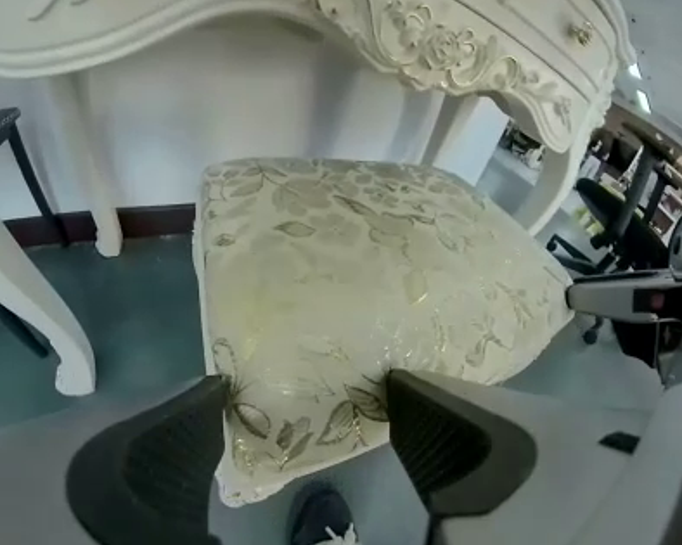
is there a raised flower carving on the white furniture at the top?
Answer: yes, there are carved flowers on it.
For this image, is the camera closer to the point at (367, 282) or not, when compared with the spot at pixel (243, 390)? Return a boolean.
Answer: false
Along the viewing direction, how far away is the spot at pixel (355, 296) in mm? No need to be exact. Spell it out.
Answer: one hundred twenty millimetres
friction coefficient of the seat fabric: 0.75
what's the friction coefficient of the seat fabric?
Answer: the seat fabric's friction coefficient is 0.75.
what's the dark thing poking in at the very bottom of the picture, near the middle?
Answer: it's a dark shoe with white laces.
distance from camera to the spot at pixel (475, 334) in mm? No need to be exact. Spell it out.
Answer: one hundred thirty-one millimetres
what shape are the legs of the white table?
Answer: they're curved, bending in a gentle s-shape.
